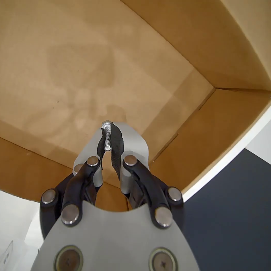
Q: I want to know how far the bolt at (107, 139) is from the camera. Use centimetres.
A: The bolt at (107, 139) sits about 12.4 cm away.
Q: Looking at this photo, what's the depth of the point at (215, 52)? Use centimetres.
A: Somewhere near 11.2 cm.
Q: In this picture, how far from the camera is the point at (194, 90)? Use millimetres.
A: I'd estimate 161 mm.
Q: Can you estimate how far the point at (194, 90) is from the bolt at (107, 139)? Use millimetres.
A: ~125 mm
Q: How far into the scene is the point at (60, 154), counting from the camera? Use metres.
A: Close to 0.159 m.
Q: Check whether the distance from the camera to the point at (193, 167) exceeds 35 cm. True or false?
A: false
